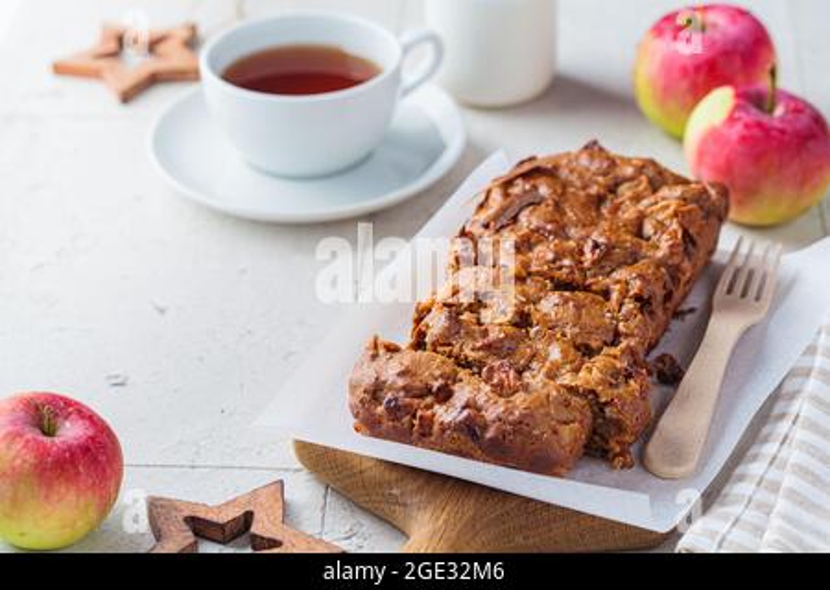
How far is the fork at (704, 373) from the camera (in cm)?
90.8
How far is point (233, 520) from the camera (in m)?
0.859
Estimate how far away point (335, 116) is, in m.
1.053
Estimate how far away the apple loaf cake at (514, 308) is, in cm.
89.0
